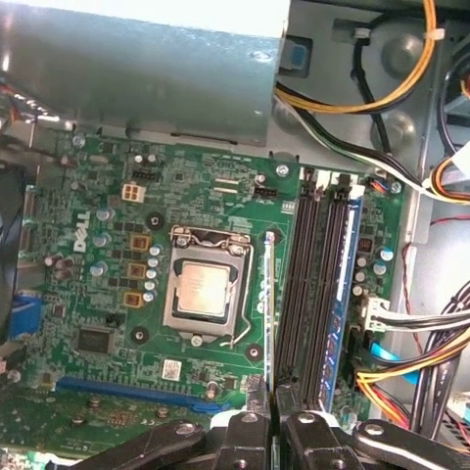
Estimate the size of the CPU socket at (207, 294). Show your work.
Actual span ~ 7.1 cm
Edge pixels: (203, 341), (214, 231)
Span in pixels = sqrt((214 - 203)**2 + (341 - 231)**2) = 111 px
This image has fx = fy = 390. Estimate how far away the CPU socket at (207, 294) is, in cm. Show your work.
Distance from the camera = focal length * actual span / span in pixels = 390 * 7.1 / 111 = 24.9 cm
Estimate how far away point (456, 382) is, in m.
0.273
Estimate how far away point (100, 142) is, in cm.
24.8
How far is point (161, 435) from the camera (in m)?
0.094
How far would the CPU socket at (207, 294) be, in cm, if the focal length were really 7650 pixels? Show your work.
Distance from the camera = focal length * actual span / span in pixels = 7650 * 7.1 / 111 = 489.3 cm
